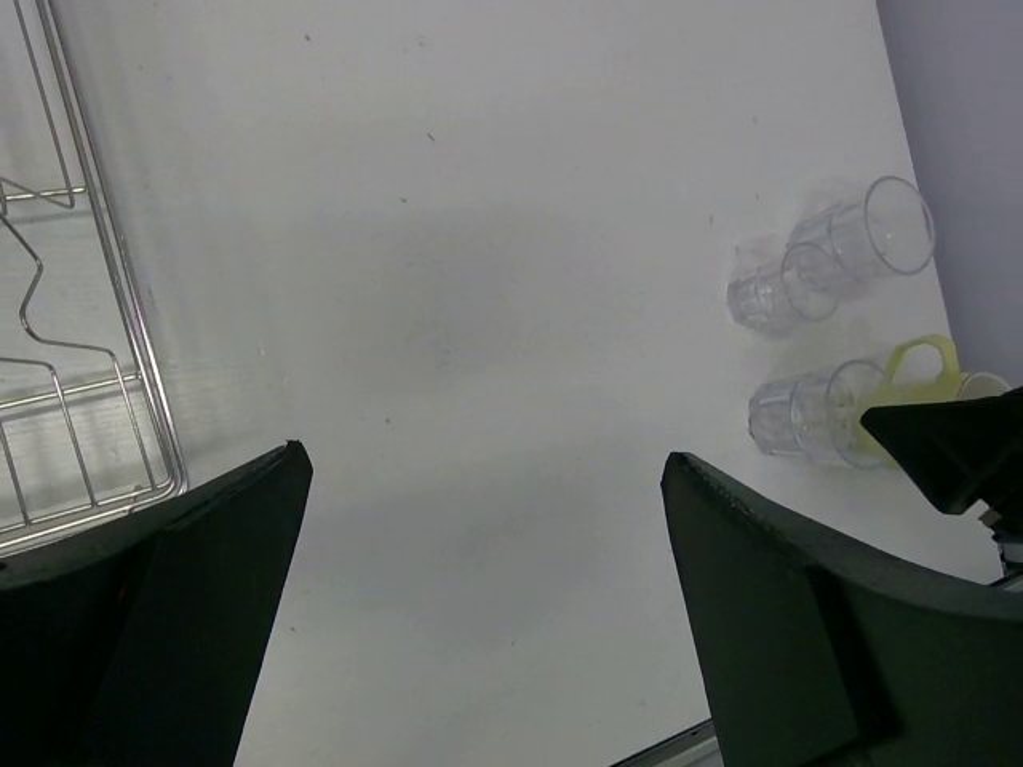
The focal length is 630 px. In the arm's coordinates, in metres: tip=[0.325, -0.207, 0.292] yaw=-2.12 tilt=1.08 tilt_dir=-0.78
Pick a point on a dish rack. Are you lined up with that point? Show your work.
Dish rack: pixel (90, 448)
Where the gripper would land if lowered vertically: (330, 474)
Error right in the picture ~ -0.135 m
Error up in the picture ~ 0.011 m
Picture right, in the arm's axes = (cos(yaw), sin(yaw)) = (cos(-2.12), sin(-2.12)) = (-0.522, -0.853)
Picture up, in the arm's axes = (-sin(yaw), cos(yaw)) = (0.853, -0.522)
Move = error right * picture right + error up * picture up = -0.135 * (-0.522, -0.853) + 0.011 * (0.853, -0.522) = (0.080, 0.109) m
Goal = tip + move = (0.325, -0.207) + (0.080, 0.109) = (0.405, -0.098) m
Length of the move = sqrt(0.080**2 + 0.109**2) = 0.135 m
Lined up (within 0.02 m)? 0.135 >= 0.02, so no
